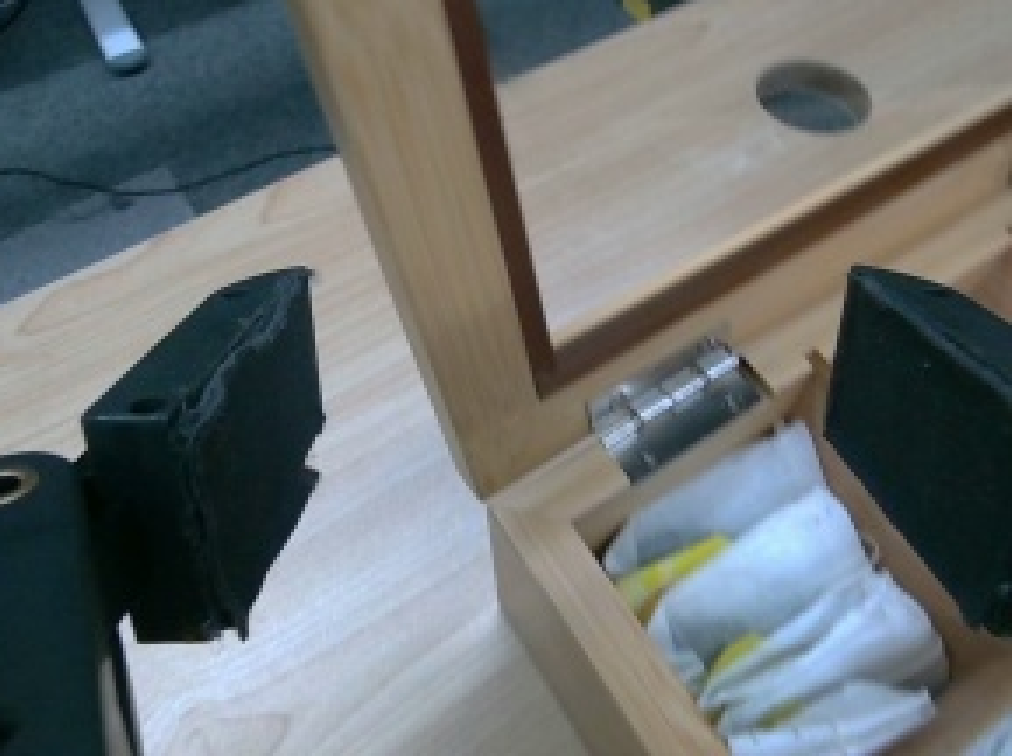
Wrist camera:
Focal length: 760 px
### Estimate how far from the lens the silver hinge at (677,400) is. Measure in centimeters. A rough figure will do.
About 16 centimeters from the camera.

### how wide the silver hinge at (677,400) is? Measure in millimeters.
I'd say 18 millimeters.

